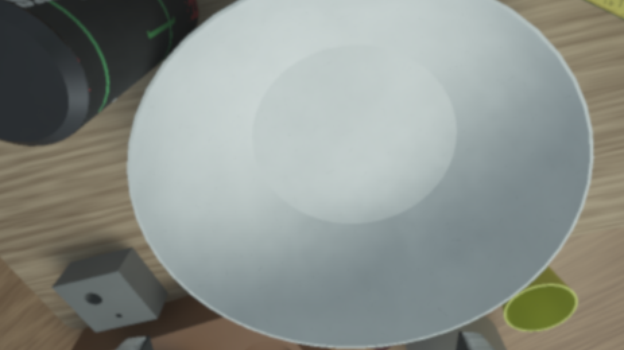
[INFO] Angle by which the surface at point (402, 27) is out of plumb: 53 deg
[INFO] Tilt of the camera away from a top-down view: 34 deg
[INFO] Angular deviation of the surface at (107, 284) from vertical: 90 deg
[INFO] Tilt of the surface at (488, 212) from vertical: 41 deg
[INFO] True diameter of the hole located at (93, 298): 1.5 cm
